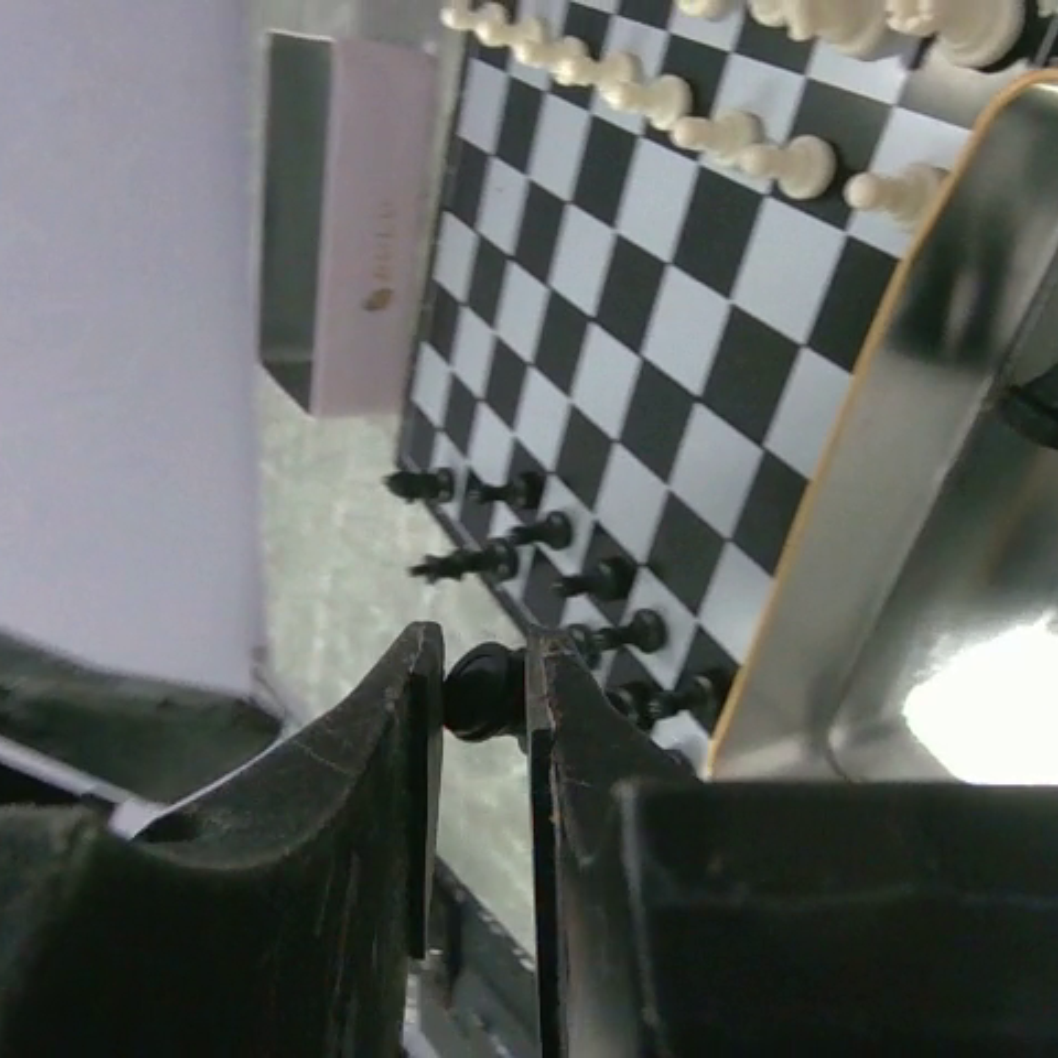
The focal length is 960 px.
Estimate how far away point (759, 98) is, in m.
0.27
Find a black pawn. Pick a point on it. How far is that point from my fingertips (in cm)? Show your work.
Where the fingertips would meet: at (494, 645), depth ~ 14.9 cm
Black pawn: at (607, 583), depth ~ 34.4 cm
Forward = object depth - fingertip depth = 34.4 - 14.9 = 19.5 cm
Right of the fingertips ~ 3.3 cm
Down from the fingertips ~ 0.2 cm
Distance = sqrt(forward**2 + right**2 + down**2) = sqrt(19.5**2 + 3.3**2 + 0.2**2) = 19.8 cm
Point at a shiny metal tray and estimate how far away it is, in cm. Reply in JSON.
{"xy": [1048, 622], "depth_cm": 22.5}
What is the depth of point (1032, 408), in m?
0.21
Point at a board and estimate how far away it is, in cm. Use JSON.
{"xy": [653, 298], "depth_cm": 31.5}
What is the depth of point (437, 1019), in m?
0.55
